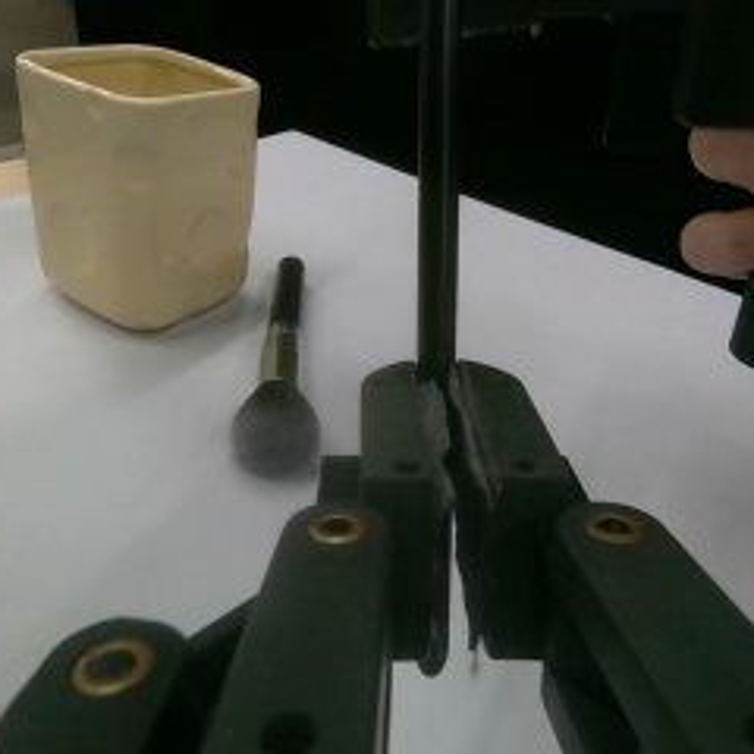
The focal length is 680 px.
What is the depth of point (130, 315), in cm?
30.7
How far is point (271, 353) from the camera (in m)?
0.296
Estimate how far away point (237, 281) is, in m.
0.344
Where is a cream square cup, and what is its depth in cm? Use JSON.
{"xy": [136, 114], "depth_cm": 25.4}
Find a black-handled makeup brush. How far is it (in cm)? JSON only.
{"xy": [274, 422], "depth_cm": 24.7}
